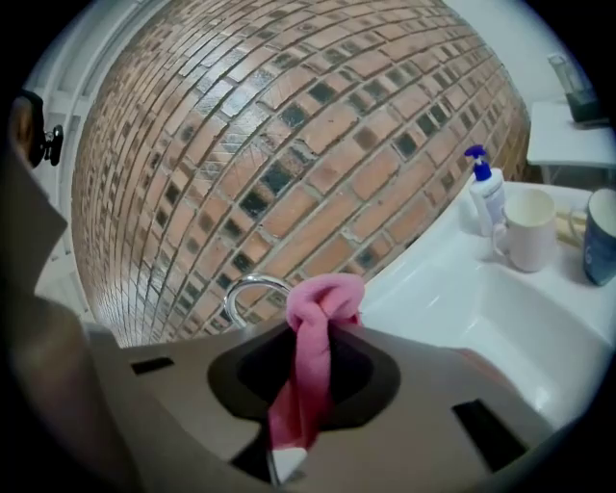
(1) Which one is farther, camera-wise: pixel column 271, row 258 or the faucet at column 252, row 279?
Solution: Pixel column 271, row 258.
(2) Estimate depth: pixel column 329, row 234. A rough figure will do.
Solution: 28 centimetres.
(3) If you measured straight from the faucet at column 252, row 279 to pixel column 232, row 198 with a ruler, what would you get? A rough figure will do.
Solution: 16 centimetres.
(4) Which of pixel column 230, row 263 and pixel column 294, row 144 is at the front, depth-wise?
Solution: Pixel column 294, row 144.
